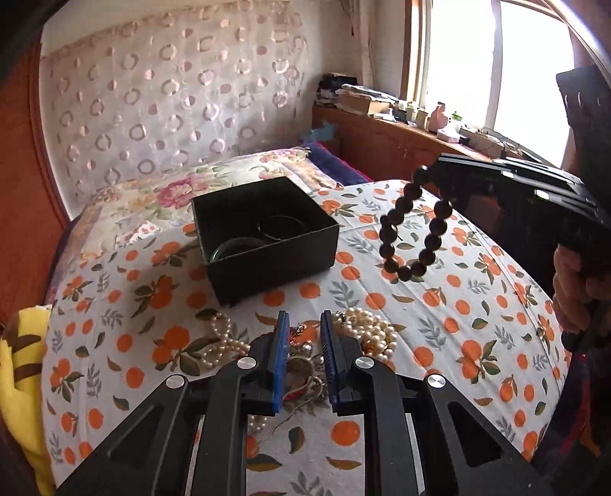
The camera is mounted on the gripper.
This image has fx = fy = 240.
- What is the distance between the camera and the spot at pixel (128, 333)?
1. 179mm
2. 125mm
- 1
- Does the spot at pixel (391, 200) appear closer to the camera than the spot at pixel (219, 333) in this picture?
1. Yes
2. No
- 2
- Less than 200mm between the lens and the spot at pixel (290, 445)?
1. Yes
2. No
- 1
